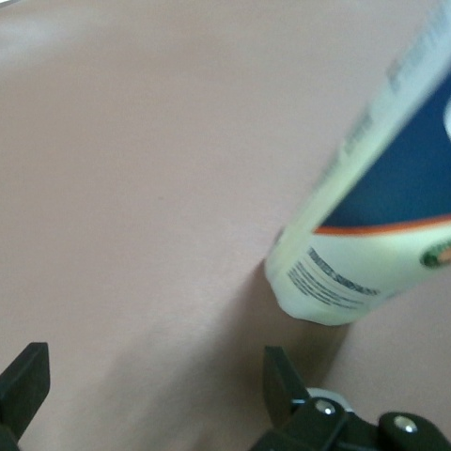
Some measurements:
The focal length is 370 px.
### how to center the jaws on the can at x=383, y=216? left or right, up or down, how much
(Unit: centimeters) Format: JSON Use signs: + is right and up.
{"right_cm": 8.9, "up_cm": 6.9}

